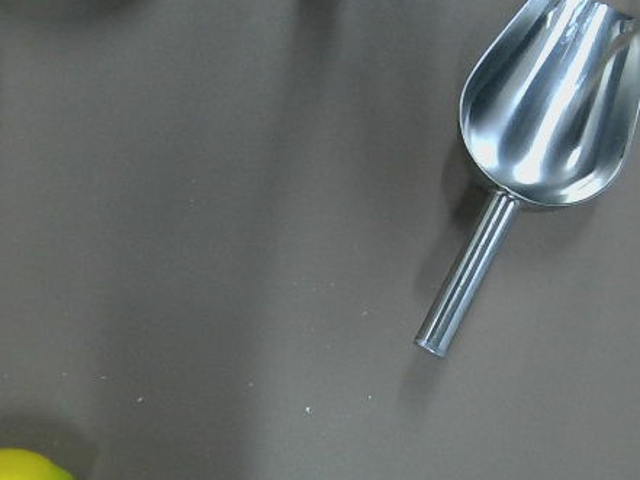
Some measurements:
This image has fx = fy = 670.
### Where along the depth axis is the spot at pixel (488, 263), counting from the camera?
13.9 inches

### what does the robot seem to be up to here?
it looks like it may be getting ready to pick something up from the table, though nothing is clearly underway yet.

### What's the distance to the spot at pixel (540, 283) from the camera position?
15.7 inches

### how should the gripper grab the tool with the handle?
close around the middle of the handle

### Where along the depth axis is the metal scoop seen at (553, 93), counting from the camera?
15.2 inches

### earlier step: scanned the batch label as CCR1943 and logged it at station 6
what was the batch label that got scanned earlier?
it was CCR1943

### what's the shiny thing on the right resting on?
it's lying on a plain grey-brown surface.

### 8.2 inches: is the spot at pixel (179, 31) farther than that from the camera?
Yep

